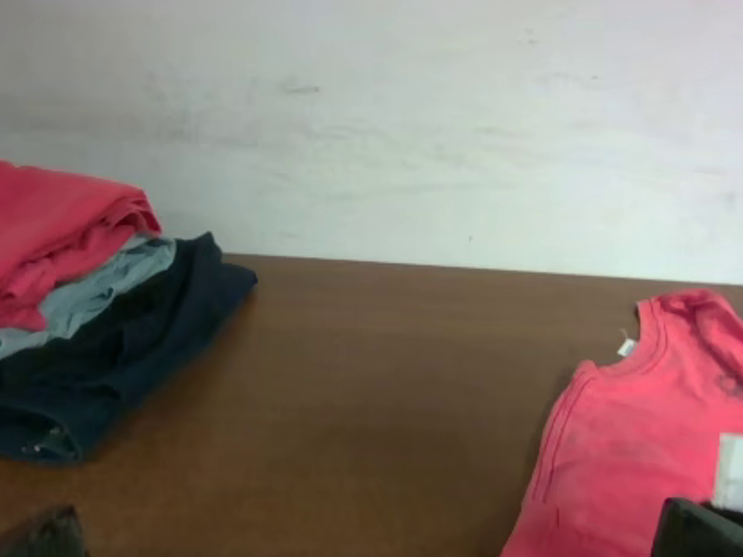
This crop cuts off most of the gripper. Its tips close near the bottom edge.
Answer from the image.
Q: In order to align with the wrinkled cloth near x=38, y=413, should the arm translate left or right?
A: left
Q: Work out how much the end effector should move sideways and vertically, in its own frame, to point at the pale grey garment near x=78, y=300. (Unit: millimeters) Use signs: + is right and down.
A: -204, 88
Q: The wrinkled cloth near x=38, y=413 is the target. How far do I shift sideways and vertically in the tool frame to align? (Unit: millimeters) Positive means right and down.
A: -195, 121
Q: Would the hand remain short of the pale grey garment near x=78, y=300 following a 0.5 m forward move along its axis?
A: No.
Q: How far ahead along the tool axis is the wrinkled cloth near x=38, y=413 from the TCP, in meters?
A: 0.208
